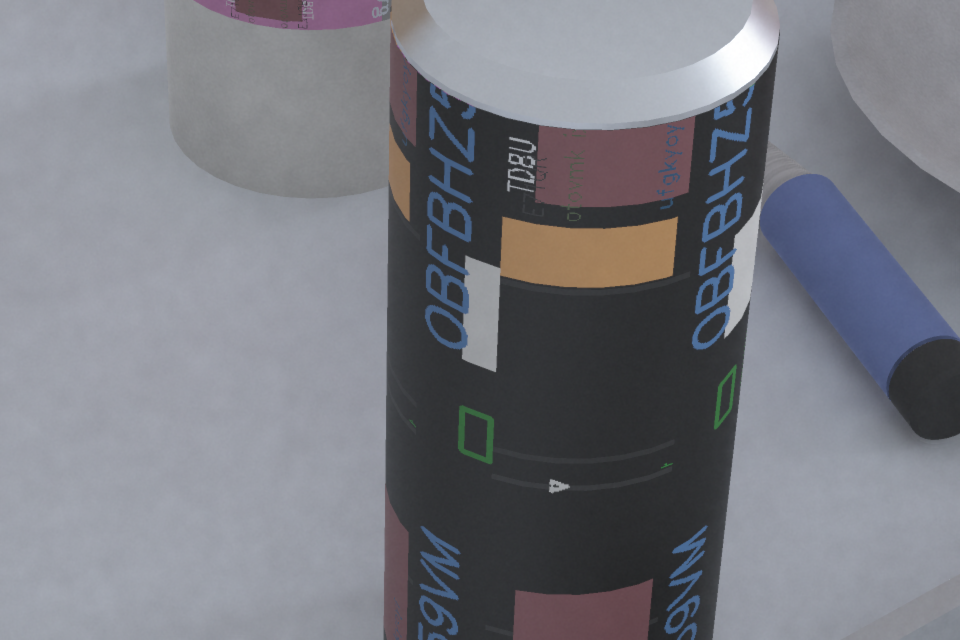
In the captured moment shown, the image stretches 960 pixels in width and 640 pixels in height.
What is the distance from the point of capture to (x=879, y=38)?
593 mm

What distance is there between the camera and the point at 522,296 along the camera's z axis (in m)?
0.388

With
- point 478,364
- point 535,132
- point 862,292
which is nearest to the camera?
point 535,132

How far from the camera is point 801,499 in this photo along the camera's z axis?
50.8 cm

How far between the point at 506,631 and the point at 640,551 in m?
0.025

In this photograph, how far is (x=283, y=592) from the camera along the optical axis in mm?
486

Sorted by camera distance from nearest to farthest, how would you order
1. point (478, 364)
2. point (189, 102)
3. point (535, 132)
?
1. point (535, 132)
2. point (478, 364)
3. point (189, 102)

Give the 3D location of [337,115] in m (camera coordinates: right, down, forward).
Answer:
(-0.028, -0.040, 0.563)

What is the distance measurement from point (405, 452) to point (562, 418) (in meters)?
0.032

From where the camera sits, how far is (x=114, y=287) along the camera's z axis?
0.550 meters

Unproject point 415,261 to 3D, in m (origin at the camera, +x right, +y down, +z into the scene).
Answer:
(-0.009, -0.008, 0.398)

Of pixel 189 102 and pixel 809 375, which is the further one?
pixel 189 102

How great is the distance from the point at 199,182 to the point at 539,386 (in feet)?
0.644

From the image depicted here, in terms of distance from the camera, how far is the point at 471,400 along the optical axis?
40.3cm

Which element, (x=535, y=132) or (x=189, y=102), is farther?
(x=189, y=102)

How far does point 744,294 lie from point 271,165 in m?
0.185

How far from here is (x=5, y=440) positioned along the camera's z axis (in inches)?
20.25

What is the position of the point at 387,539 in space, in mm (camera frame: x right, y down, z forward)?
(-14, 34, 443)

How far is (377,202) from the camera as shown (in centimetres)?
57.4

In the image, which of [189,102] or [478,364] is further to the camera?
[189,102]

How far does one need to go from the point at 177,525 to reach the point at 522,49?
0.154m

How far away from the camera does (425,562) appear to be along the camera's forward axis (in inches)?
16.90
